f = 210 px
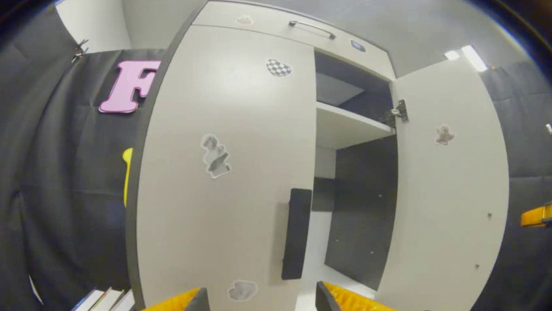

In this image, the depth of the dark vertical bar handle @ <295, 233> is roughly 29 cm.
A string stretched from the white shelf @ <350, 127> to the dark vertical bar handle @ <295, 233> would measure 33 cm.
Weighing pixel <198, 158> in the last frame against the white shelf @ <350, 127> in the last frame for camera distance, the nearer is pixel <198, 158> in the last frame.
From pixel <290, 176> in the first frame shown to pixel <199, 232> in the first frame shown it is 18 cm.
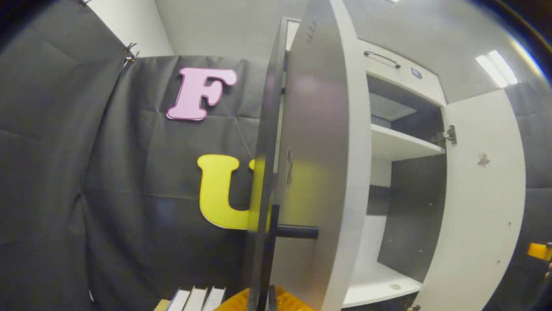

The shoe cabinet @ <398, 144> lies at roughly 52 cm from the camera.
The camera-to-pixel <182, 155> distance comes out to 82 cm.
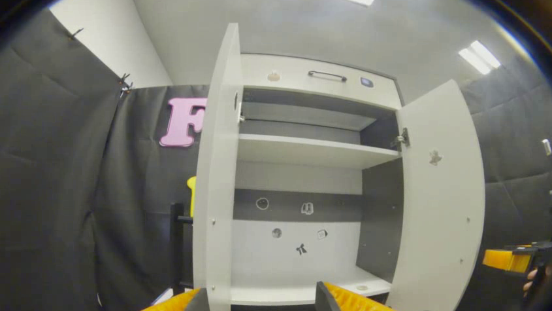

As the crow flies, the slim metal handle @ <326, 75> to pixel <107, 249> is 123 cm.
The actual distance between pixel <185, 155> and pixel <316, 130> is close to 64 cm.
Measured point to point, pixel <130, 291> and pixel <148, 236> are 37 cm apart.
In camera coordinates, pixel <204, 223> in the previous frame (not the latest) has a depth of 75 cm.
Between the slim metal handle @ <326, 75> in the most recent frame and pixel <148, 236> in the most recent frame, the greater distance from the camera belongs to pixel <148, 236> in the most recent frame.
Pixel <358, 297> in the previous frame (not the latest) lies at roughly 40 cm from the camera.
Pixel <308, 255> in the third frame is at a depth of 70 cm.
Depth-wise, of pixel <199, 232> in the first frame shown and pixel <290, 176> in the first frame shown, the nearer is pixel <199, 232> in the first frame shown.
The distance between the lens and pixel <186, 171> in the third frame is 95 cm.
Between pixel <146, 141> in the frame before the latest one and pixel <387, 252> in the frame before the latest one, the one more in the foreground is pixel <387, 252> in the frame before the latest one.
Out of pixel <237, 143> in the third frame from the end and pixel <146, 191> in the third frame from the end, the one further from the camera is pixel <237, 143> in the third frame from the end.
